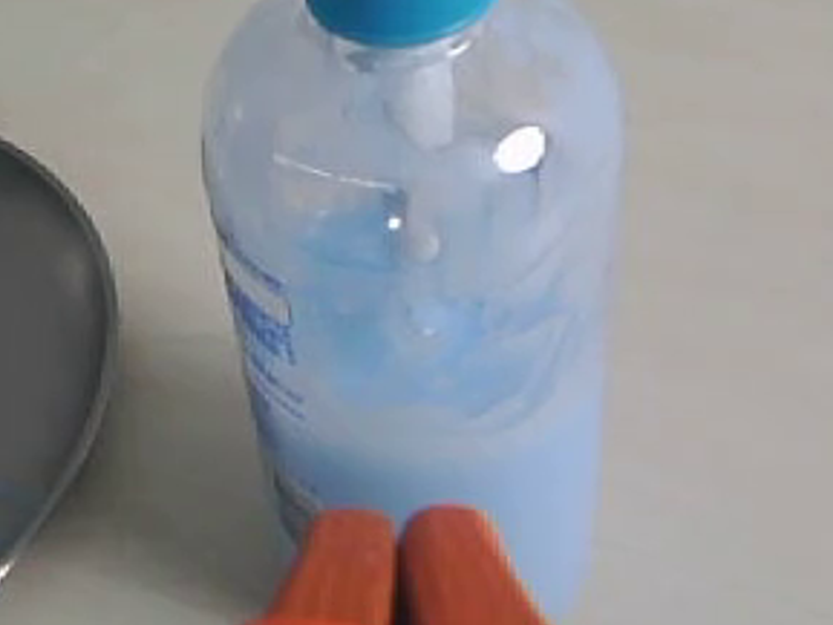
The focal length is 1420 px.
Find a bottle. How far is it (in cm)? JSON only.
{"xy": [413, 113], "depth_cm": 25.8}
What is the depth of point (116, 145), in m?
0.537
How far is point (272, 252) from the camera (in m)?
0.274
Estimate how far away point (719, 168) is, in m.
0.509
